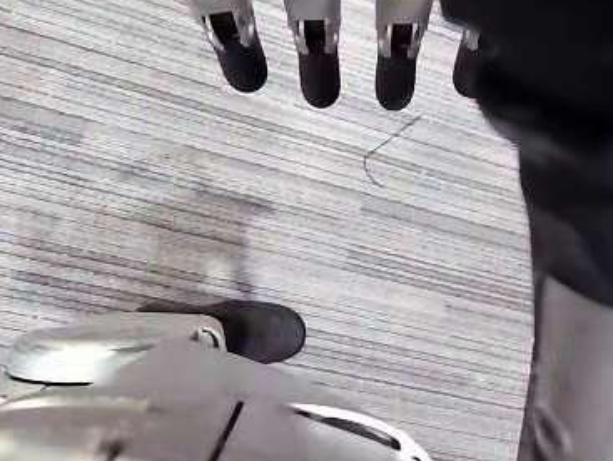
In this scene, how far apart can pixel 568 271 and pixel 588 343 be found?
0.48 inches

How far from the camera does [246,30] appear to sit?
15.6cm

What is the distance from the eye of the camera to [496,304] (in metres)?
0.601

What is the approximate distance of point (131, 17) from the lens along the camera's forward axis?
58.7 centimetres

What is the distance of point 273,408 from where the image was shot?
5.84 inches

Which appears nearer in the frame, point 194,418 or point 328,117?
point 194,418

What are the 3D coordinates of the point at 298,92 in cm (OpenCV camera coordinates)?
(-0.8, -16.3, 60.1)

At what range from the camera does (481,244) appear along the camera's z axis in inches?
23.93

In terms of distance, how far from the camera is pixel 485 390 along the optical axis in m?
0.587

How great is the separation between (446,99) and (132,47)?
371mm

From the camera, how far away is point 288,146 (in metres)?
0.593

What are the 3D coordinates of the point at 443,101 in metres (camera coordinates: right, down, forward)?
(0.175, -0.165, 0.624)

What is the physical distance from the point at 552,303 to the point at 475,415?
0.572 m

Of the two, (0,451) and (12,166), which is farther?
(12,166)

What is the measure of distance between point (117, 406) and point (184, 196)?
17.53 inches

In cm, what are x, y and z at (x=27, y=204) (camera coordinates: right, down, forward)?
(-27.8, -2.7, 55.5)

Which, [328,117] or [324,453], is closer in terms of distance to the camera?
[324,453]

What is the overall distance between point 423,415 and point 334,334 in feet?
0.458

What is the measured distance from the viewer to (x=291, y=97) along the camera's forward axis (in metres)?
0.599

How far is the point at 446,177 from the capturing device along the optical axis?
2.009 ft

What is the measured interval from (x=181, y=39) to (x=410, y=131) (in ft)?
0.931
